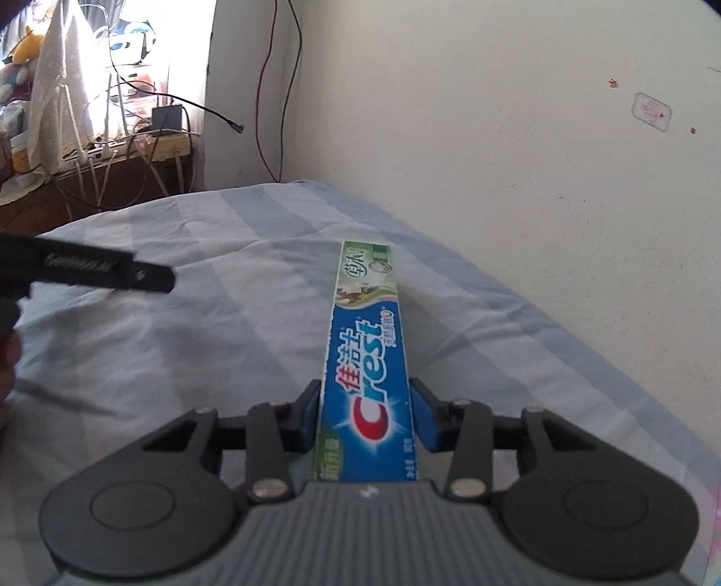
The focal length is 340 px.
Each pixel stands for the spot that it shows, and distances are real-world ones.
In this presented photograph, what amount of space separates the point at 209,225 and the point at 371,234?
0.18 m

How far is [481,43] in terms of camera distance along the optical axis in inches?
9.57

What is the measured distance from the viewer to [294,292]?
0.25m

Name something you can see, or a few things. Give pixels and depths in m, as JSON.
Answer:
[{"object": "striped bedsheet", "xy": [203, 316], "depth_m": 0.210}, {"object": "wall", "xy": [496, 158], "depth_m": 0.287}]

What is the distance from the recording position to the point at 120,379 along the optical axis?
153 mm

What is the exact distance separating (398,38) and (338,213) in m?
0.24

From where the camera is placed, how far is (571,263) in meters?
0.26

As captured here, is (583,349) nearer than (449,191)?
Yes

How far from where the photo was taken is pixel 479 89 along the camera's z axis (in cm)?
27.0

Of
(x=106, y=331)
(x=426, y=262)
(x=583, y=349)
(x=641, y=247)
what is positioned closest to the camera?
(x=106, y=331)

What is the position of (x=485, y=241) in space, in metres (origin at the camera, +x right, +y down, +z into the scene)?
(0.121, -0.072, 0.329)

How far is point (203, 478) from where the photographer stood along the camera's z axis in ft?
0.18

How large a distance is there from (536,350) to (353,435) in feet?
0.64

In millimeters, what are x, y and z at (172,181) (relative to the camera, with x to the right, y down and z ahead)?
(-371, -244, 522)

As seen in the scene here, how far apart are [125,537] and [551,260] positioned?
33.3 centimetres

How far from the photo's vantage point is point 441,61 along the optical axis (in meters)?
0.28

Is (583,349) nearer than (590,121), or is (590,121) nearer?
(590,121)

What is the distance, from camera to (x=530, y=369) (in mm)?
222
